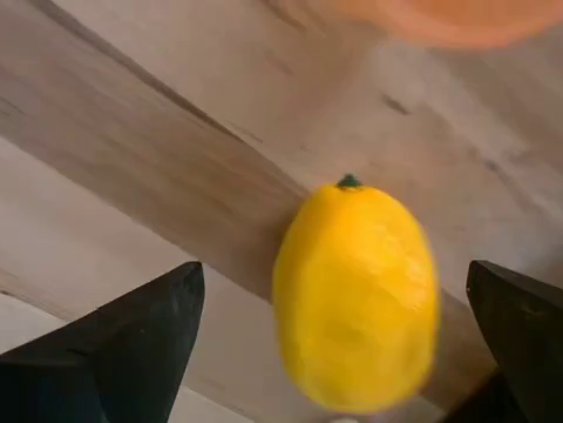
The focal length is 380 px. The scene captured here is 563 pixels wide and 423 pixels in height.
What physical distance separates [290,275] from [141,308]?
1.59 inches

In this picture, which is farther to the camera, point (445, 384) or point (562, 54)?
point (445, 384)

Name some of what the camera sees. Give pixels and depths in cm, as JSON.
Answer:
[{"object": "yellow lemon", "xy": [358, 299], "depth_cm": 9.6}]

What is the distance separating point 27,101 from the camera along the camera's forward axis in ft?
0.393

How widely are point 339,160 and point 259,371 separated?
0.309ft

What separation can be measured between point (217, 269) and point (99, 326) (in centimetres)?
7.1

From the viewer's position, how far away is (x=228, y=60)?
0.373 feet

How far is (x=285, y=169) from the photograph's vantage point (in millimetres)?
126

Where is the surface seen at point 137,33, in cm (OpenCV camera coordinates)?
(-4.1, -5.1, 11.2)

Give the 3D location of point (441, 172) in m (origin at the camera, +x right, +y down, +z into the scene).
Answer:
(0.053, -0.013, 0.122)

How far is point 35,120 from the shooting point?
0.122 metres

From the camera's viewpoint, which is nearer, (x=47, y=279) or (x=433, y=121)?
(x=433, y=121)

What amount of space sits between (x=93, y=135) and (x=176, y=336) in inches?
2.83

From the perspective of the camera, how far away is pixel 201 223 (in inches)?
5.26

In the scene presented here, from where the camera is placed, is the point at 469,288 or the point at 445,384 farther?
the point at 445,384

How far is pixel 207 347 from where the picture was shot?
0.504 feet

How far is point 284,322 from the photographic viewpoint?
0.106 meters

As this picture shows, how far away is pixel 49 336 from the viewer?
0.067 metres
